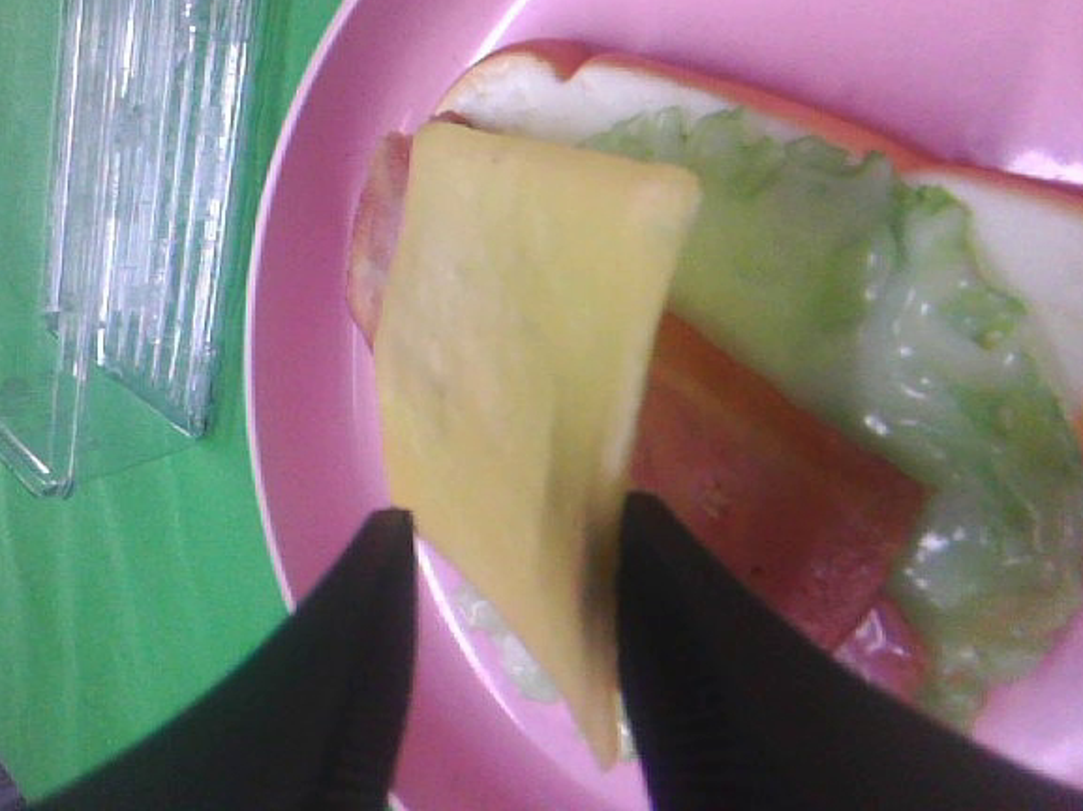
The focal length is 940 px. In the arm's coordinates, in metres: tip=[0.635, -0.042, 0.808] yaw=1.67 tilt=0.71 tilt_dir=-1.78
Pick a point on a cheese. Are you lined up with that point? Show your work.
Cheese: pixel (539, 248)
Going straight down, the gripper lands at: (551, 541)
Offset right in the image ≈ -0.005 m
Offset up in the image ≈ 0.040 m
Image right, in the arm's axes = (cos(yaw), sin(yaw)) = (cos(1.67), sin(1.67)) = (-0.099, 0.995)
Image up, in the arm's axes = (-sin(yaw), cos(yaw)) = (-0.995, -0.099)
Move = offset right · image right + offset up · image up = -0.005 · (-0.099, 0.995) + 0.040 · (-0.995, -0.099) = (-0.039, -0.009) m
Target = tip + move = (0.635, -0.042) + (-0.039, -0.009) = (0.596, -0.051) m
Length of the move = √((-0.039)² + (-0.009)²) = 0.040 m
Lined up (within 0.02 m)? 0.040 ≥ 0.02, so no
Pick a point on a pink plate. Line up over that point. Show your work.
Pink plate: pixel (939, 27)
Going straight down, the gripper lands at: (551, 541)
Offset right in the image ≈ 0.031 m
Offset up in the image ≈ 0.072 m
Image right, in the arm's axes = (cos(yaw), sin(yaw)) = (cos(1.67), sin(1.67)) = (-0.099, 0.995)
Image up, in the arm's axes = (-sin(yaw), cos(yaw)) = (-0.995, -0.099)
Move = offset right · image right + offset up · image up = 0.031 · (-0.099, 0.995) + 0.072 · (-0.995, -0.099) = (-0.075, 0.024) m
Target = tip + move = (0.635, -0.042) + (-0.075, 0.024) = (0.560, -0.018) m
Length of the move = √((-0.075)² + 0.024²) = 0.079 m
Lined up before moving (within 0.02 m)? 0.079 ≥ 0.02, so no
